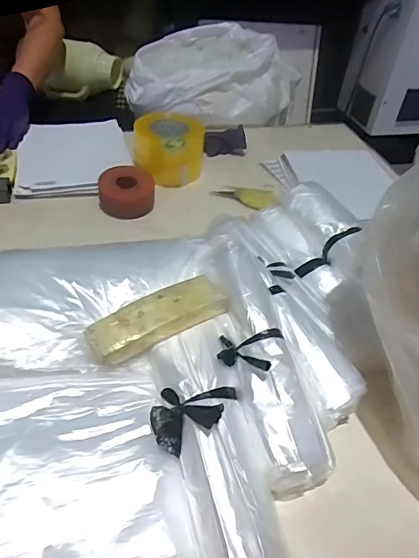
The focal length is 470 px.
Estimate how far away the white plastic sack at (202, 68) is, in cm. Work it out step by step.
Endpoints: (128, 75), (301, 75)
True size ≈ 43.5 cm
Size in pixels = 301 − 128 = 173 px
Depth = focal length × true size ÷ size in pixels = 470 × 43.5 ÷ 173 = 118.2 cm
